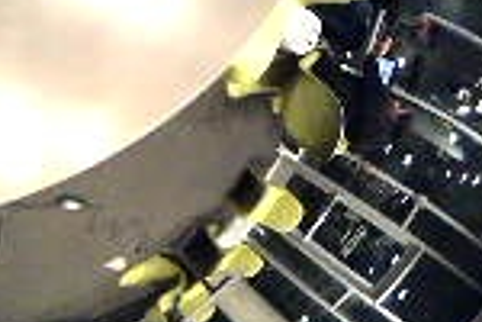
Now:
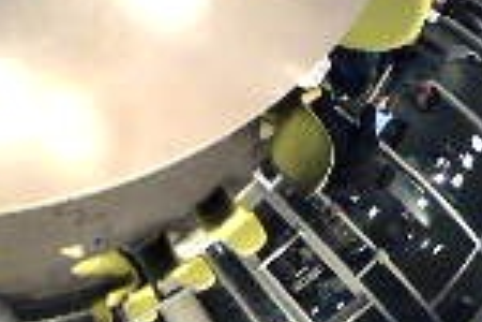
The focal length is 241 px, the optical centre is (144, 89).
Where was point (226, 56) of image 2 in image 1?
[134, 48]
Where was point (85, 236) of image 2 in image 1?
[124, 246]
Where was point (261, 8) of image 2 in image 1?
[153, 2]
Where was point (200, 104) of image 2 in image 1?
[129, 91]
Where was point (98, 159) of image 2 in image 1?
[54, 148]
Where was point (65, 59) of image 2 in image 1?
[2, 81]
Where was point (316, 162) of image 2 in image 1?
[329, 123]
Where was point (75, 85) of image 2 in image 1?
[15, 96]
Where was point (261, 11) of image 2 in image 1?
[155, 4]
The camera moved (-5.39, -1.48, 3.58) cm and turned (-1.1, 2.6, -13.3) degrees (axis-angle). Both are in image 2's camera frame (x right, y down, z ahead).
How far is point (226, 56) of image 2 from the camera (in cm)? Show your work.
Same point in image 1: (134, 48)
Lens distortion: small
Without the rotation = (134, 48) rotated by (1.1, -2.6, 13.3) degrees = (133, 41)
Parallax in x = 133 - 226 = -93 px
Pixels from centre = 133 - 144 = -11 px
Depth = (focal length * move right - pixels from centre * move ahead) / parallax = (241 * (-5.39) - (-11) * 3.58) / (-93) = (-1298.99 - (-39.38)) / (-93) = -1259.61 / (-93) = 13.5 cm
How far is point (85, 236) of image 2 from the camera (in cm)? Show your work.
Same point in image 1: (124, 246)
Lens distortion: too large to triangulate
Estimated depth ≈ 174.5 cm
